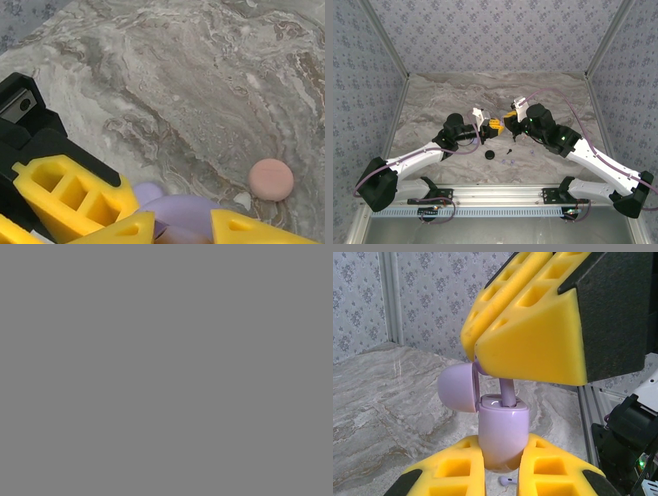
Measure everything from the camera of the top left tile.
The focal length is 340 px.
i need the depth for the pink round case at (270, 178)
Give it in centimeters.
It's about 37.8 centimeters away.

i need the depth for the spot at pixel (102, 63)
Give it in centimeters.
It's about 57.3 centimeters away.

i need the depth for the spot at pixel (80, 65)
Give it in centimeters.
It's about 58.0 centimeters away.

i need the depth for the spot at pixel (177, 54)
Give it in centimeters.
It's about 54.6 centimeters away.

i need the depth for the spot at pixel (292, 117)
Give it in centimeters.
It's about 43.5 centimeters away.

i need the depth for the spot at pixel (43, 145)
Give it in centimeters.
It's about 12.8 centimeters away.

